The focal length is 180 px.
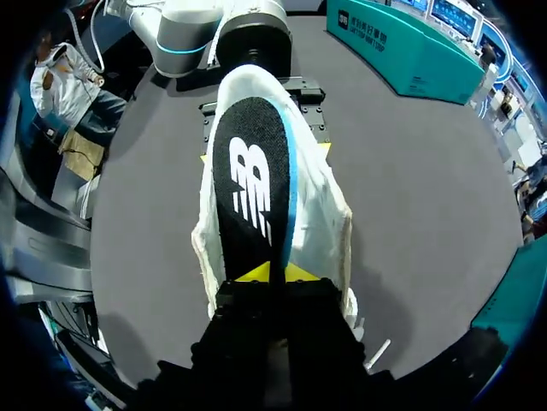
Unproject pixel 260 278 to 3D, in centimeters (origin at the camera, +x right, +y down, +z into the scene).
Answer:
(-1.0, 4.5, 9.3)

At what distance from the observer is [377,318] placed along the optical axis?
0.440 feet

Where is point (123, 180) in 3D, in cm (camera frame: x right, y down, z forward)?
(-26.2, -3.0, 22.5)

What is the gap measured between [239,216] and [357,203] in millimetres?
129

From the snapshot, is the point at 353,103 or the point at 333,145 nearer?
the point at 333,145

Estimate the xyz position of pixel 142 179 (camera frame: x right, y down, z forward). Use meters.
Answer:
(-0.206, -0.028, 0.219)

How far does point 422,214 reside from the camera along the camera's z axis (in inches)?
6.58

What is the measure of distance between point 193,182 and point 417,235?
0.28 meters

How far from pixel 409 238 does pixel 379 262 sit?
0.05 metres

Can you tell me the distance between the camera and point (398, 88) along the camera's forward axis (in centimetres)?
23.2

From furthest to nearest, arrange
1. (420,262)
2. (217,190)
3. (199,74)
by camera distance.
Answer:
(199,74)
(420,262)
(217,190)

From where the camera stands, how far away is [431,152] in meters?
0.20

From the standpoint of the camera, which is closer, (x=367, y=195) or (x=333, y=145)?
(x=367, y=195)

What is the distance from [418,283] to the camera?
140 millimetres

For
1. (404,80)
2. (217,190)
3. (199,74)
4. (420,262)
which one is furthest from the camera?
(199,74)

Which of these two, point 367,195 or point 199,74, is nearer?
point 367,195

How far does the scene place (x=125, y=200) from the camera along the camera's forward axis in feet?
0.69

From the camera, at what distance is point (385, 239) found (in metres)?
0.16

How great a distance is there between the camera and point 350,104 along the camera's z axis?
233 mm

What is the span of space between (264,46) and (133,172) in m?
0.27

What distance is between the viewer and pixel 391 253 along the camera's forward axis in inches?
6.21

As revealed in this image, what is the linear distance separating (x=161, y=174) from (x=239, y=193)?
17.8 cm

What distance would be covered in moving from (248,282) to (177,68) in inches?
13.81
